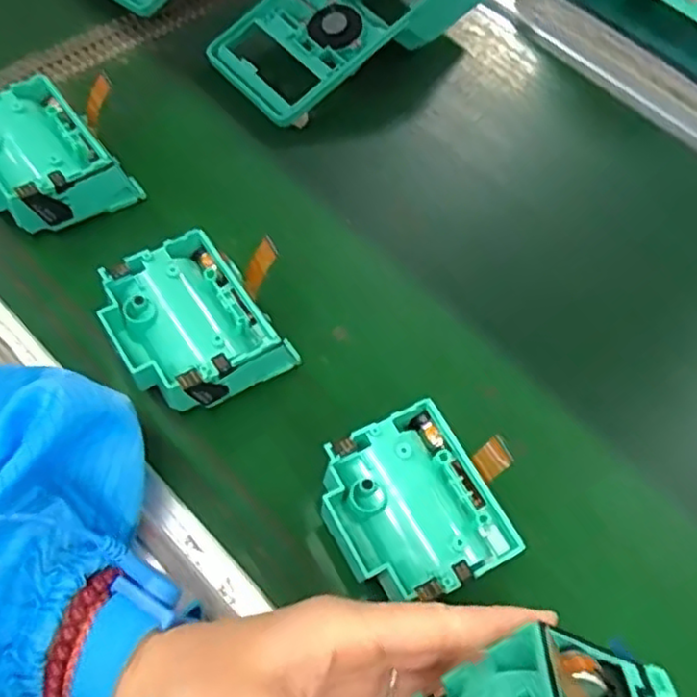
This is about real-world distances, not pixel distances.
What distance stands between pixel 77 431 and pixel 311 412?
0.127 m

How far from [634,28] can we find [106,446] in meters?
0.477

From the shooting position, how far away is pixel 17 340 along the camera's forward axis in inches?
13.01

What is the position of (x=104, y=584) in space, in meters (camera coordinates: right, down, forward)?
(-0.086, 0.083, 0.233)

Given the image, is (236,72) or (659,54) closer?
(236,72)

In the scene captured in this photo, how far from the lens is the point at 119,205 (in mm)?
375

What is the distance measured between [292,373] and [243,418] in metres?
0.035

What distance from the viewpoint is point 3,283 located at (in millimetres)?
351

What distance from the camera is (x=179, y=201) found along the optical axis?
40.0 centimetres

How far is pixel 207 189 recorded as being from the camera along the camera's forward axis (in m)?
0.409

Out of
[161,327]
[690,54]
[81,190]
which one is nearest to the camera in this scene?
[161,327]

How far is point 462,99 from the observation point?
46.5cm

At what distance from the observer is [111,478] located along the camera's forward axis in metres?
0.259

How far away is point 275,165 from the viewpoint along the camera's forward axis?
428mm

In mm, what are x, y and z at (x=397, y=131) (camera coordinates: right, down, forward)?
(31, -142, 452)

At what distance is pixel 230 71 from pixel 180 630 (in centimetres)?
34.8

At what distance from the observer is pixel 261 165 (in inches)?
16.78

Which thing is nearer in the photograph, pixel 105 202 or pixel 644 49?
pixel 105 202

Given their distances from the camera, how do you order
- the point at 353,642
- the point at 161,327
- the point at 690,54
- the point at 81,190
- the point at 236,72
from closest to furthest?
the point at 353,642 → the point at 161,327 → the point at 81,190 → the point at 236,72 → the point at 690,54

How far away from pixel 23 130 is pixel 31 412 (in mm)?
196

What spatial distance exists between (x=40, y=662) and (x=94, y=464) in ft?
0.229

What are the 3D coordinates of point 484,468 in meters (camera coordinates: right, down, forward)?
(0.056, 0.050, 0.286)

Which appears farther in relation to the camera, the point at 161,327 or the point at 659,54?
the point at 659,54
